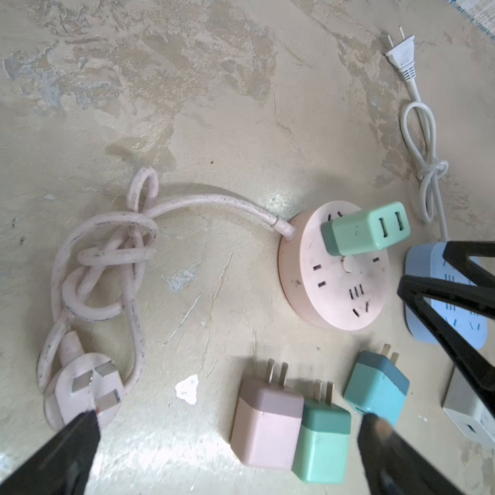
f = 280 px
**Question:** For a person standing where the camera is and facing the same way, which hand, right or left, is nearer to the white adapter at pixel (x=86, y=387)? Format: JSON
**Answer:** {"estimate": "left"}

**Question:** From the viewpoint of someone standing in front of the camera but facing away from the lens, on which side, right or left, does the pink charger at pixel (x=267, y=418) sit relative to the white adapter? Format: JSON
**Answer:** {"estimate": "right"}

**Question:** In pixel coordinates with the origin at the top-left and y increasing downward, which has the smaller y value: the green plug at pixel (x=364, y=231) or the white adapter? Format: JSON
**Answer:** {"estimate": "the green plug"}

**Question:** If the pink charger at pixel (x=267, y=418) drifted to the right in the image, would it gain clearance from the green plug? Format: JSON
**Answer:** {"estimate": "no"}

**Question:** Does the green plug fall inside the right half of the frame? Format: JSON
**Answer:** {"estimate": "yes"}

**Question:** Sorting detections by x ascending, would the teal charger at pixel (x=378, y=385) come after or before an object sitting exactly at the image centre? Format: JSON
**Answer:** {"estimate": "after"}

